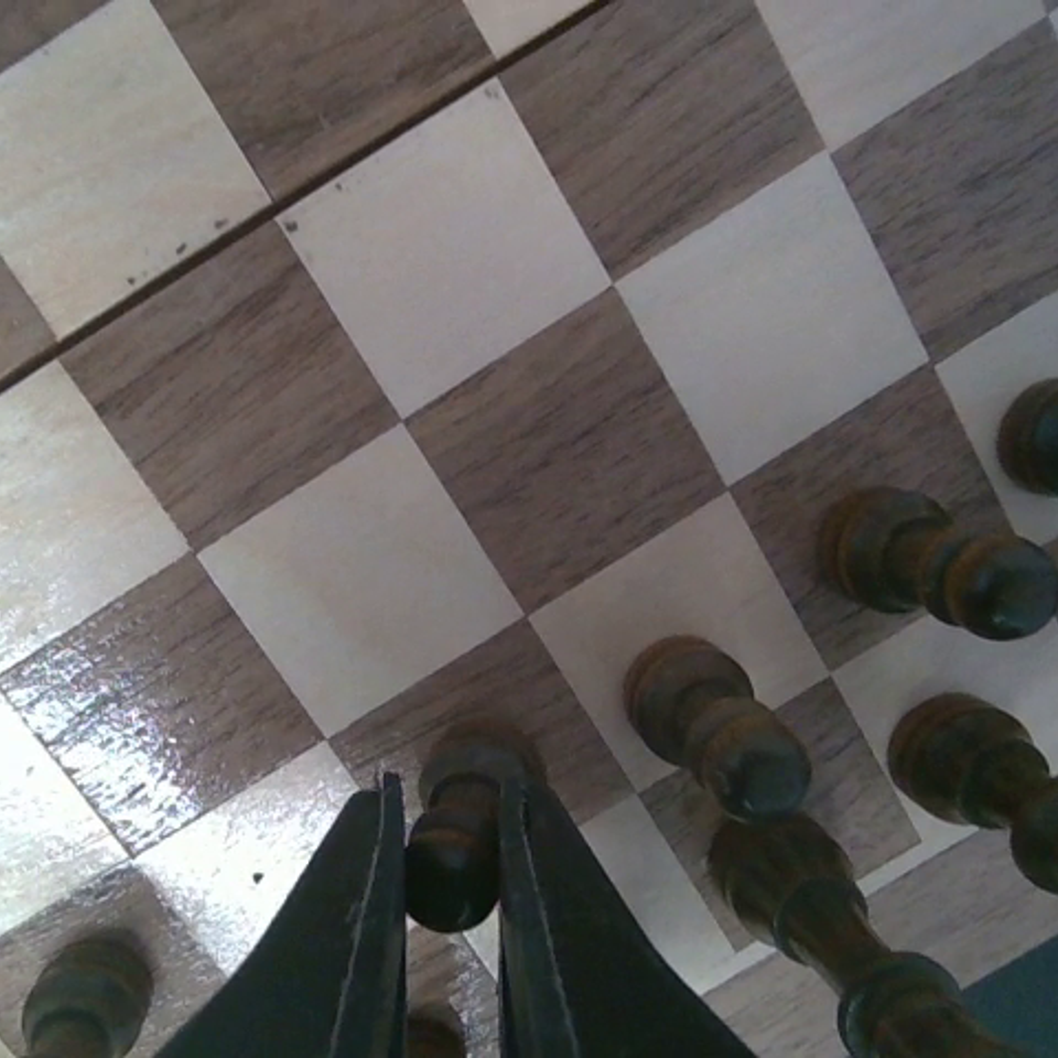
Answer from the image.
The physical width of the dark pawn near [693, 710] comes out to 0.011 metres.
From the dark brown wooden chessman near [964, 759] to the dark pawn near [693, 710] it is 0.038 metres.
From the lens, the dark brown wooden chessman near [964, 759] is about 0.108 metres away.
